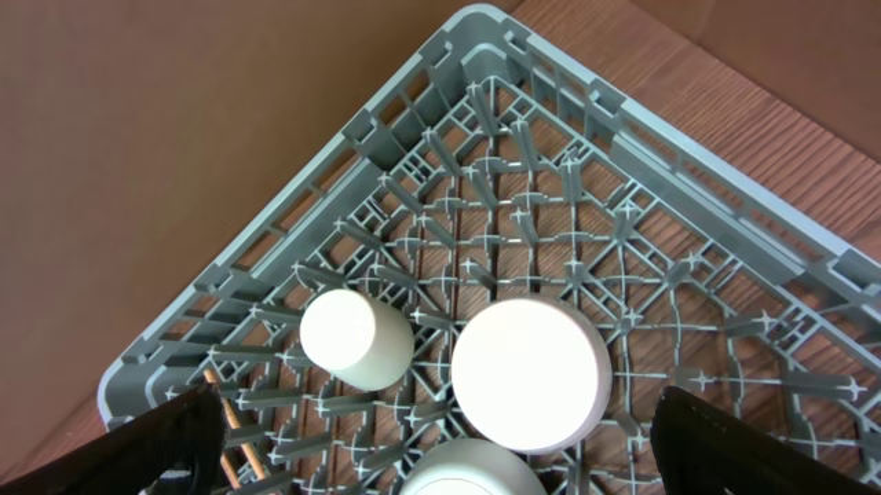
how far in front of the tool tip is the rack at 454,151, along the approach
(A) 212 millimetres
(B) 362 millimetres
B
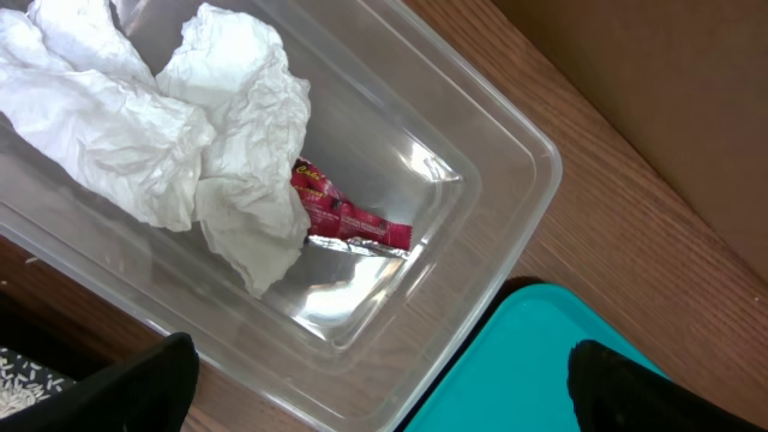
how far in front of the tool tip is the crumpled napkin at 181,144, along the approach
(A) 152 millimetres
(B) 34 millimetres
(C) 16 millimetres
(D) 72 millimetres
A
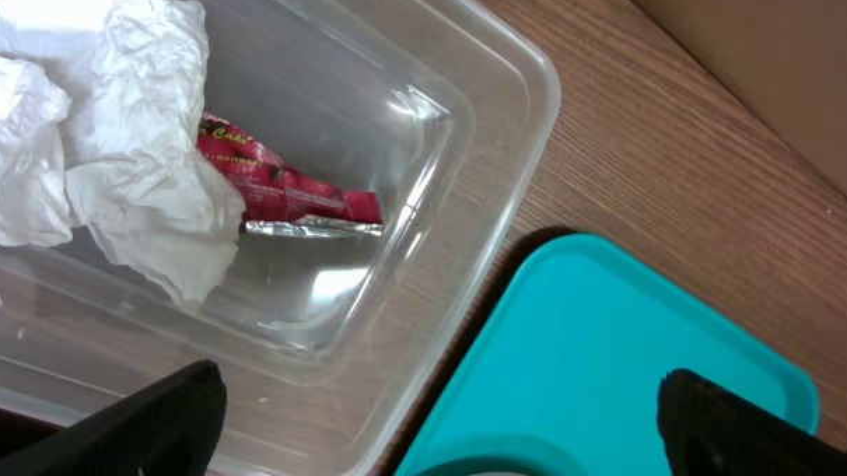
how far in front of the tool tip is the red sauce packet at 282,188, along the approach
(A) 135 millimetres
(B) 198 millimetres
A
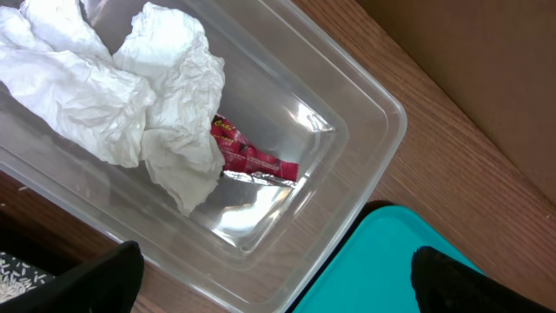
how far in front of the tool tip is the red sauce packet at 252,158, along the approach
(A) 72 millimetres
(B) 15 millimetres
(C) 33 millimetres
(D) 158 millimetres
D
